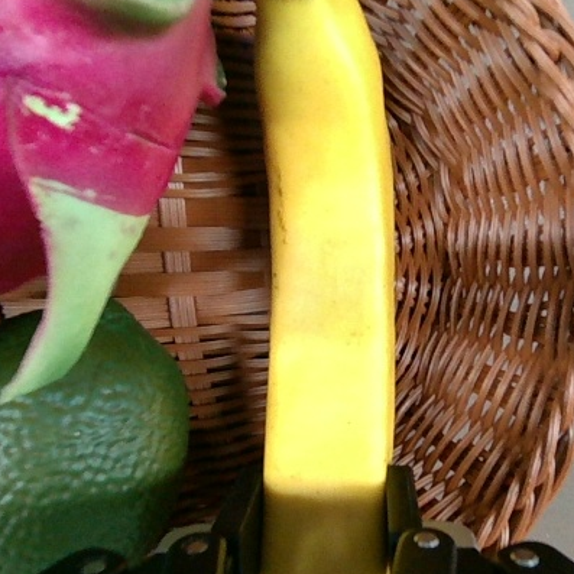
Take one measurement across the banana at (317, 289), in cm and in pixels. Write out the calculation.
Real size ≈ 3.0 cm
Opposite edges: (271, 291), (394, 287)
Size in pixels = √((394 − 271)² + (291 − 287)²) = 123 px
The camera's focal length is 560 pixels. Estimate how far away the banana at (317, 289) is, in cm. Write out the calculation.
Depth = focal length × real size / size in pixels = 560 × 3.0 / 123 = 13.7 cm
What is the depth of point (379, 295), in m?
0.135
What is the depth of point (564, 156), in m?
0.147
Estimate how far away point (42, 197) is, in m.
0.092
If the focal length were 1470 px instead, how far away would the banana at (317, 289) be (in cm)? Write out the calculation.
Depth = focal length × real size / size in pixels = 1470 × 3.0 / 123 = 35.9 cm
